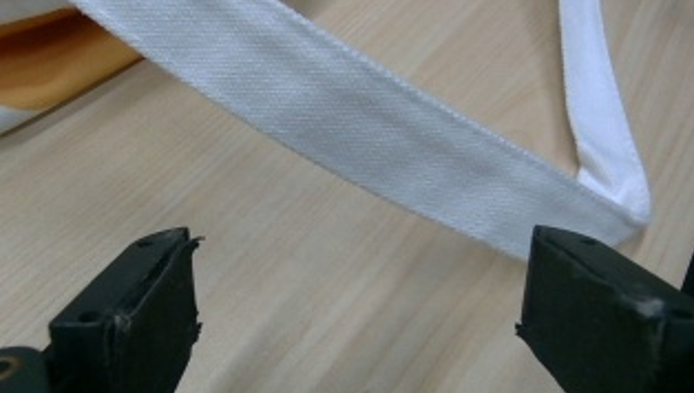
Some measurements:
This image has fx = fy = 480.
Roughly how far is the strap seen at (x=330, y=98) from the spot at pixel (x=407, y=226) in the actual scene?
(A) 7 millimetres (B) 15 millimetres (C) 61 millimetres (D) 30 millimetres
C
Distance of the strap seen at (x=330, y=98) from the lens?
(A) 55 millimetres (B) 199 millimetres (C) 105 millimetres
C
Give me the depth of the spot at pixel (x=85, y=314).
(A) 63 millimetres (B) 244 millimetres (C) 32 millimetres (D) 124 millimetres
A
How much distance separates the camera from the spot at pixel (x=381, y=281)?
(A) 501 millimetres (B) 946 millimetres (C) 141 millimetres (D) 265 millimetres
C
Which has more distance from the camera: the spot at pixel (x=217, y=69) or the spot at pixel (x=124, y=87)?
(A) the spot at pixel (x=217, y=69) (B) the spot at pixel (x=124, y=87)
B
If I'm looking through this camera, how far away is the spot at pixel (x=98, y=34)?
(A) 311 millimetres (B) 98 millimetres (C) 175 millimetres (D) 55 millimetres
C
Can you tell how far the spot at pixel (x=219, y=137) is from the camera?
(A) 167 millimetres (B) 78 millimetres
A
Need depth of the spot at pixel (x=407, y=226) from the camera.
(A) 539 millimetres (B) 286 millimetres (C) 1015 millimetres (D) 152 millimetres
D
